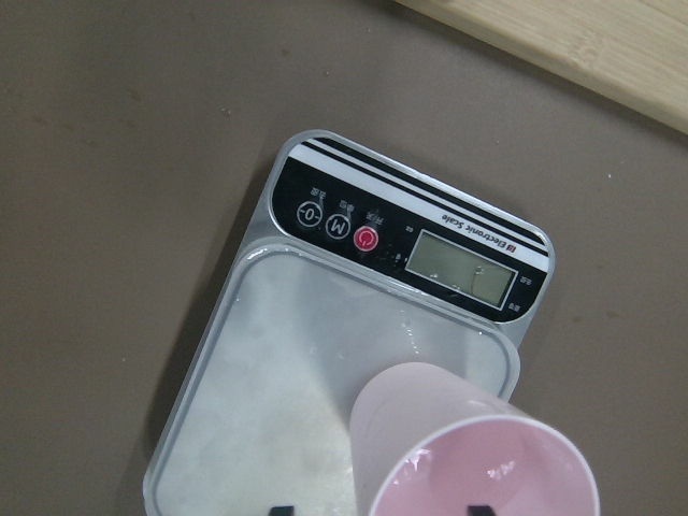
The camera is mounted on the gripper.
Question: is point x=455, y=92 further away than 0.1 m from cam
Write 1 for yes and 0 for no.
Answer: 1

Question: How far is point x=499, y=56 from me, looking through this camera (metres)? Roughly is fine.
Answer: About 0.25 m.

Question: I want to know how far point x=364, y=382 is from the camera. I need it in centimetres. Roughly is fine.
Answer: About 23 cm.

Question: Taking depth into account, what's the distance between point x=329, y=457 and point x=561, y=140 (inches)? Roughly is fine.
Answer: About 8 in.

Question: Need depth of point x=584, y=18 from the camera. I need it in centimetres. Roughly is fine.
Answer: About 24 cm.

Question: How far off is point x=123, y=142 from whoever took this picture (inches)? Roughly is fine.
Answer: About 9 in.

